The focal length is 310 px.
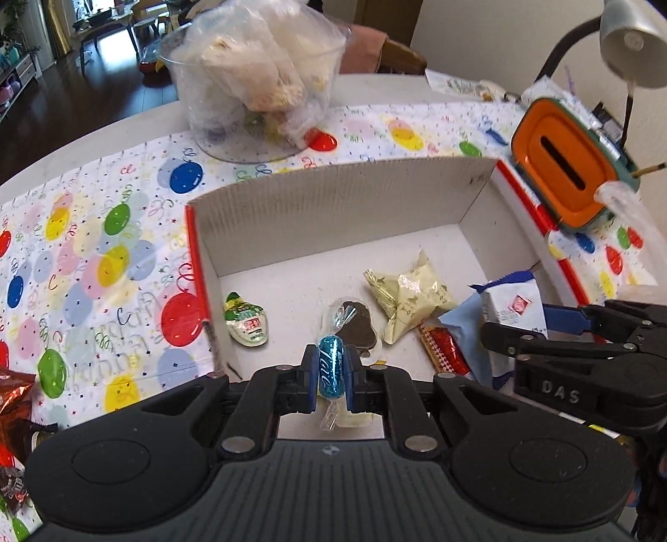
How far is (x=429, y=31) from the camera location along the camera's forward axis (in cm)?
78.4

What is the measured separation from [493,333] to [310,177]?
0.547 ft

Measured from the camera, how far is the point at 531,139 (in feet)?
1.215

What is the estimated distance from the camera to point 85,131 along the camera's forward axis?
1412 mm

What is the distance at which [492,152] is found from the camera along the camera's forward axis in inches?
17.04

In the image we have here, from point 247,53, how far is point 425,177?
0.650 ft

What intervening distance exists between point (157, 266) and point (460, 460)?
0.310m

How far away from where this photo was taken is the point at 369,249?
0.316 meters

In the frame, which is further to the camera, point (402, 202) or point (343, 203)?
point (402, 202)

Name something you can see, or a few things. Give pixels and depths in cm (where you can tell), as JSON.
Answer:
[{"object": "chocolate lollipop", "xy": [358, 329], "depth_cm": 25.3}, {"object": "pale yellow packet", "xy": [411, 300], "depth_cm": 24.9}, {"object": "white cardboard box", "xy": [333, 195], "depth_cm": 24.2}, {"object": "blue wrapped candy", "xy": [331, 367], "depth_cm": 13.9}, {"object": "red checked bar", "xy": [444, 348], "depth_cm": 24.4}, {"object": "desk lamp", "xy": [633, 37]}]

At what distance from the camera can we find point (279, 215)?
0.792ft

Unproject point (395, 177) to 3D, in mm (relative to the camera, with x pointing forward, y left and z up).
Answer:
(246, -54, 83)

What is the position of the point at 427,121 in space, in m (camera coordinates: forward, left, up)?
(0.445, -0.159, 0.254)

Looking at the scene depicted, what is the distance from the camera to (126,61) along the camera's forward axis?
1879mm

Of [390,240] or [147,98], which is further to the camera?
[147,98]

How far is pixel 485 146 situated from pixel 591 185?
194 mm

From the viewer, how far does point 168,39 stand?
0.253 m
